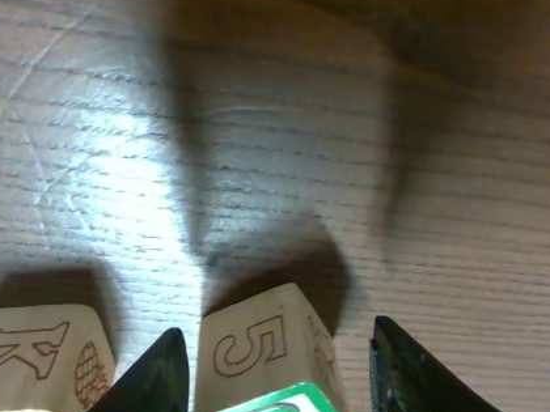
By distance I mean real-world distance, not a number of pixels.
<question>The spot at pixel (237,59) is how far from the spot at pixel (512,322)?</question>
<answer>11.4 centimeters</answer>
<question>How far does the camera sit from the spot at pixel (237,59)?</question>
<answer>8.2 centimeters</answer>
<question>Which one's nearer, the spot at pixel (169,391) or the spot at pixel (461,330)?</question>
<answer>the spot at pixel (169,391)</answer>
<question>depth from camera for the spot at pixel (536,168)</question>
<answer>10.1 centimeters</answer>
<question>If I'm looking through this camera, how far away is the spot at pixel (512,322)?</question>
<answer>13.1 centimeters</answer>
